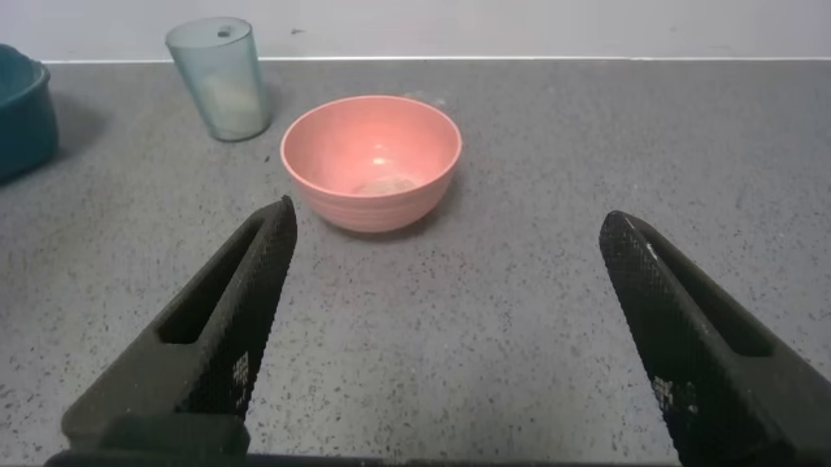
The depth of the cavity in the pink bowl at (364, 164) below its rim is 6.5 centimetres.
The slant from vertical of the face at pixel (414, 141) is 21°.
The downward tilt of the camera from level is 45°.
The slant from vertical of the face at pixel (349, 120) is 24°.
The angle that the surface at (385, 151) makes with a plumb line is 32°.
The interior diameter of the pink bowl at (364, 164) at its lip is 14.0 centimetres.
